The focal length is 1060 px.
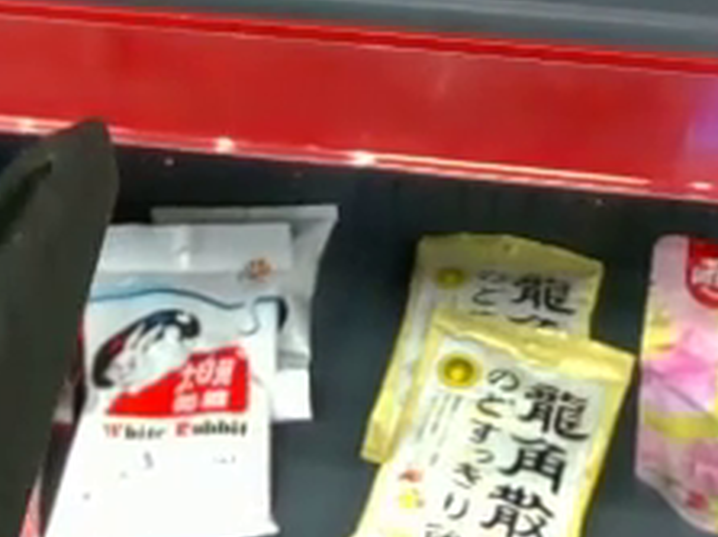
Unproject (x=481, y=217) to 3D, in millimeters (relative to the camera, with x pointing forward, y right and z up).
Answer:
(788, 93, 37)

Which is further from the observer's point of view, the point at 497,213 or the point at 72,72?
the point at 497,213

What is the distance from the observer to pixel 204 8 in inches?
11.89

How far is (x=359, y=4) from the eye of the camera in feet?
0.962

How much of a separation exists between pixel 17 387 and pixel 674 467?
57.4cm

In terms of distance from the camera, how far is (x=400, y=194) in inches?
30.84

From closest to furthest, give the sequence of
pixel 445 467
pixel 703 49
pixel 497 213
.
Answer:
pixel 703 49, pixel 445 467, pixel 497 213

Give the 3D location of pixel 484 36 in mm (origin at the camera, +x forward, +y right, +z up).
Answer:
(288, 35, 63)

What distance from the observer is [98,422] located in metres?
0.684

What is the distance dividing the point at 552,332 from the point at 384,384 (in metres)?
0.118

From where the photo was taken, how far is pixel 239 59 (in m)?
0.301

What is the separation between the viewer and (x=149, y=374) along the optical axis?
69.3 cm

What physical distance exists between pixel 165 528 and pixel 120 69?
412 mm

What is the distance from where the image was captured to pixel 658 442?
61.4 centimetres

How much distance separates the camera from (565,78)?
284 millimetres

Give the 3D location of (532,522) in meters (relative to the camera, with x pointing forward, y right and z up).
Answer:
(0.630, 0.104, -0.150)

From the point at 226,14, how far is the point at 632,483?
1.540ft

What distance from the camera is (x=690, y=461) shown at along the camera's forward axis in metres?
0.608

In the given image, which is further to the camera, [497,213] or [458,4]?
[497,213]

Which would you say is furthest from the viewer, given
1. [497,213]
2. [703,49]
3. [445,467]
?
[497,213]

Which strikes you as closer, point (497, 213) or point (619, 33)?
point (619, 33)

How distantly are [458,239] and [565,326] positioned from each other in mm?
109

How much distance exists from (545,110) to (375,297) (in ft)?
1.625
